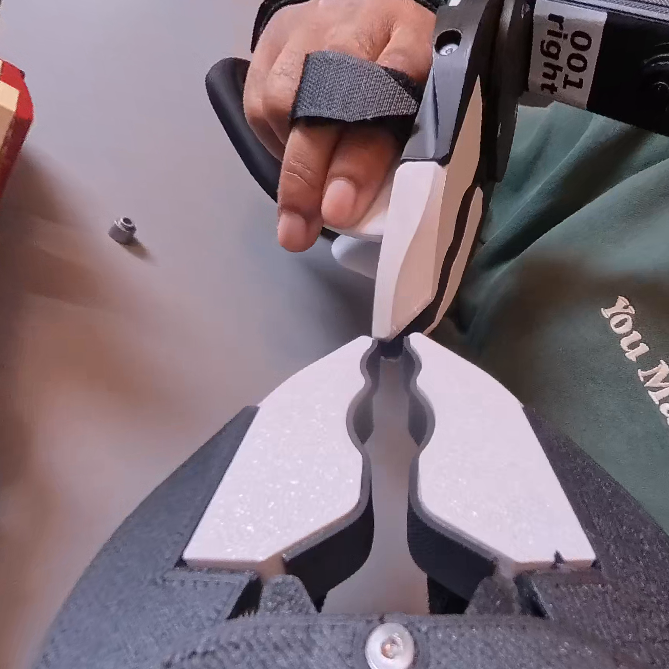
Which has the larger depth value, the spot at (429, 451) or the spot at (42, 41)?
The spot at (42, 41).
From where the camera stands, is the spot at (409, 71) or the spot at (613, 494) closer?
The spot at (613, 494).
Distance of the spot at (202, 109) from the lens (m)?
0.27 metres.
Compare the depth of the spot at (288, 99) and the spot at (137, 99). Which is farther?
The spot at (137, 99).
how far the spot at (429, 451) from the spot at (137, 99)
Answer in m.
0.24 metres.
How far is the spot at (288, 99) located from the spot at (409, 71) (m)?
0.04 metres.
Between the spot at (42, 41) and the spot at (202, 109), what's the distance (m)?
0.08 metres.
